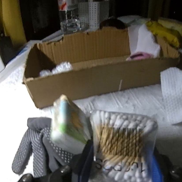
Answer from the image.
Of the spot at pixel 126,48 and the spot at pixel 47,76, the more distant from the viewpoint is the spot at pixel 126,48.
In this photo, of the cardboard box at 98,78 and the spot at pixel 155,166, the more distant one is the cardboard box at 98,78.
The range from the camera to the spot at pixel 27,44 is 39 centimeters.
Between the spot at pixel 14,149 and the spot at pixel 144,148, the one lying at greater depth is the spot at pixel 14,149.
